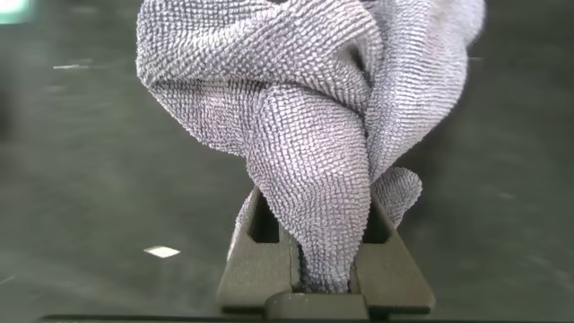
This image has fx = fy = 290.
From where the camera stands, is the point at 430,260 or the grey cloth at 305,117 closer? The grey cloth at 305,117
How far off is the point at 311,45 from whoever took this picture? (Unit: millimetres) ~68 mm
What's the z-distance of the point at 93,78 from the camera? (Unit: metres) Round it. ~0.19 m
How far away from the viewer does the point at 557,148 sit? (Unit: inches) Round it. ~7 in
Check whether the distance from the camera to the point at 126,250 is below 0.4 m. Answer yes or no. Yes
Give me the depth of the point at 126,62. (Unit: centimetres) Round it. ~19 cm
